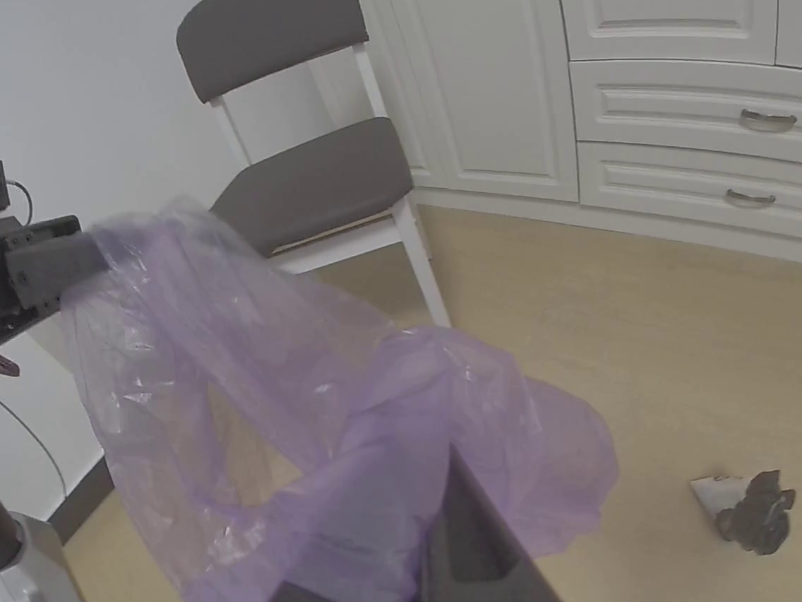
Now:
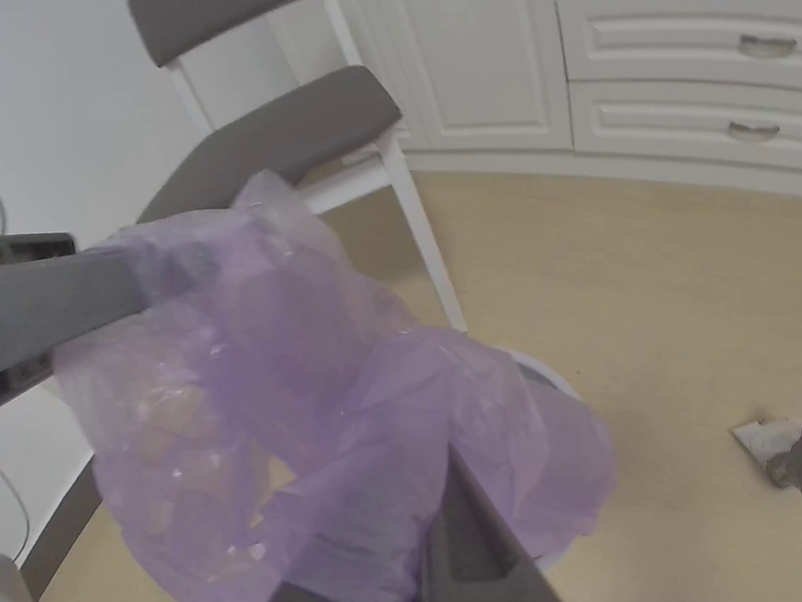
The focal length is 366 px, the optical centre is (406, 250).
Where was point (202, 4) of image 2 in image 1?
[245, 50]
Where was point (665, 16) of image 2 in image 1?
[671, 88]
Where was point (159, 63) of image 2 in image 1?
[203, 100]
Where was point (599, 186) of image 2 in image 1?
[600, 238]
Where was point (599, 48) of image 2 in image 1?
[607, 113]
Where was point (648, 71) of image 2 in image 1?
[652, 137]
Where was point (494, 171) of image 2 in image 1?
[505, 214]
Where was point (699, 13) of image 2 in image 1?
[704, 87]
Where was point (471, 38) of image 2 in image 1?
[490, 93]
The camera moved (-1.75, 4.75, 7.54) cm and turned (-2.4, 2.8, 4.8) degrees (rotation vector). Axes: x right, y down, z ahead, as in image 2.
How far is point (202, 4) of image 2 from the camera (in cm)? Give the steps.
In image 1: (245, 50)
Lens distortion: too large to triangulate
Depth ≈ 53.2 cm
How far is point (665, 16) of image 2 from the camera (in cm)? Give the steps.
In image 1: (671, 88)
Lens distortion: too large to triangulate
Depth ≈ 50.5 cm
